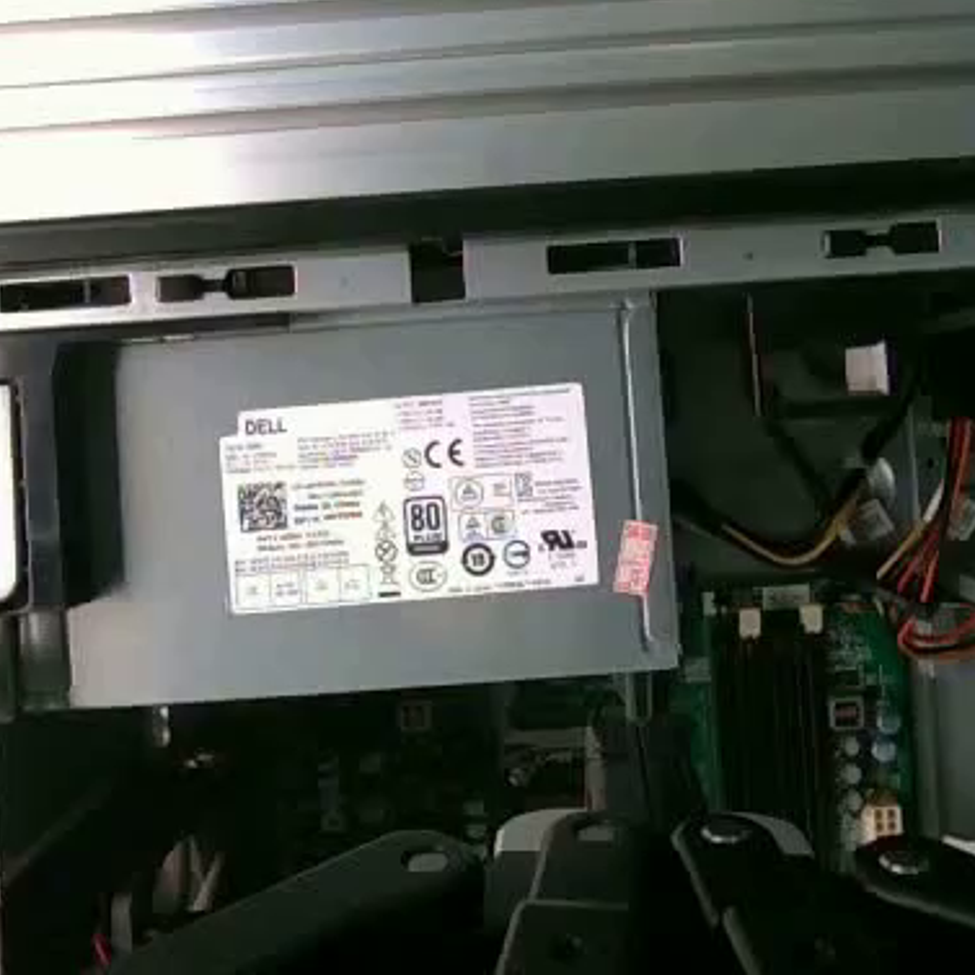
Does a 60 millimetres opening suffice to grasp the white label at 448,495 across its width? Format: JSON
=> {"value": true}
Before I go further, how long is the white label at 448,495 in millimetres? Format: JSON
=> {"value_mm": 77}
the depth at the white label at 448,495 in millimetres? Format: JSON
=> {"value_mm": 215}
